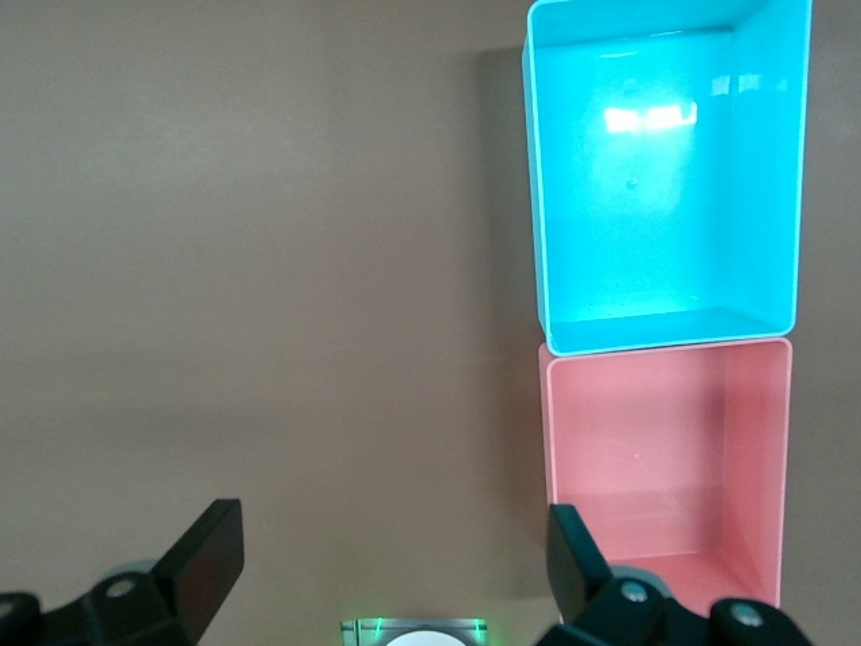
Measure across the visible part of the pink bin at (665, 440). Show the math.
Physical size ≈ 25.0 cm
Edges: (547, 482), (785, 475)
Apparent size = √((785 − 547)² + (482 − 475)²) = 238 px
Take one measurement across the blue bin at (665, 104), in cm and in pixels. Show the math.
Physical size ≈ 24.4 cm
Edges: (532, 177), (801, 177)
Apparent size = 801 − 532 = 269 px
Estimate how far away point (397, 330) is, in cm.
60.7
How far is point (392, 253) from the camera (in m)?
0.59
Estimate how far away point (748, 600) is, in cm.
9.9
